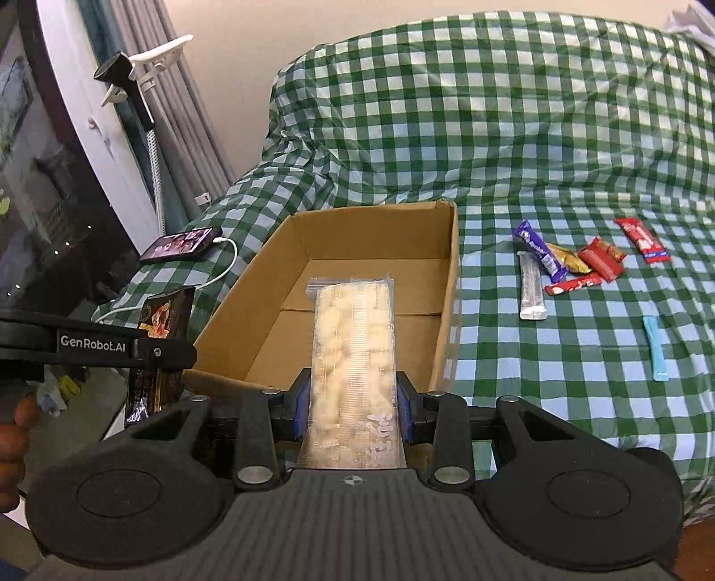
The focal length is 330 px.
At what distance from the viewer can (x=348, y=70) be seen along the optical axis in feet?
2.090

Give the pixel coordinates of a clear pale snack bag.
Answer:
[353, 349]

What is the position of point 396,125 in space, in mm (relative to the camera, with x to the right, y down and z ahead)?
(94, -385, 671)

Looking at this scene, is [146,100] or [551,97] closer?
[551,97]

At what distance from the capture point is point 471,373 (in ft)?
1.248

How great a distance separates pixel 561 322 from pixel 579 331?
30 millimetres

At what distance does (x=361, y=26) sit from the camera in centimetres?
65.3

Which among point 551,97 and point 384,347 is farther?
point 551,97

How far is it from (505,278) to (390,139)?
0.415 m

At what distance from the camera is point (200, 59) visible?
0.817 meters

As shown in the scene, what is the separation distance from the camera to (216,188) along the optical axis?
103.6 cm

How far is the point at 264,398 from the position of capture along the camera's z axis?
9.1 centimetres

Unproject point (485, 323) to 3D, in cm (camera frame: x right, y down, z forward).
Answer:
(18.0, 3.4, 43.3)

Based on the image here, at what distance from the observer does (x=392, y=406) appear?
11.7 centimetres

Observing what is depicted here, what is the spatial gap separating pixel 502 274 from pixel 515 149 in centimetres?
31.0

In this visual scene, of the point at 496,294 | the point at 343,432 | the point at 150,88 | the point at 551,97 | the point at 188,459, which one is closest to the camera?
the point at 188,459

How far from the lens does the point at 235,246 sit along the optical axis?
0.481 metres

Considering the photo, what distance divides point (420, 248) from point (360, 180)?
0.310 metres
